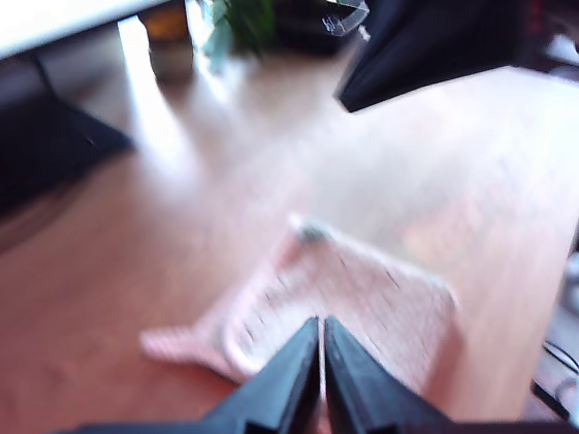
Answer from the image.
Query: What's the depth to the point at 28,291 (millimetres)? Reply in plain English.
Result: Seen from the camera, the point at 28,291 lies at a depth of 368mm.
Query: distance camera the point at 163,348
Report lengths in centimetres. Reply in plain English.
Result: The camera sees the point at 163,348 at a depth of 32.9cm.
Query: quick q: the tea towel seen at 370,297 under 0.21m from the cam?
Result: no
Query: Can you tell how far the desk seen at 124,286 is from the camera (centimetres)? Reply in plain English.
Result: Relative to the camera, the desk seen at 124,286 sits at a depth of 37.3cm.
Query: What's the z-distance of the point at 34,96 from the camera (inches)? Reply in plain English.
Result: Relative to the camera, the point at 34,96 sits at a depth of 22.9in.
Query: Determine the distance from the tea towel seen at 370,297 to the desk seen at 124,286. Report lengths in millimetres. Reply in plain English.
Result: The Euclidean distance from the tea towel seen at 370,297 to the desk seen at 124,286 measures 194mm.
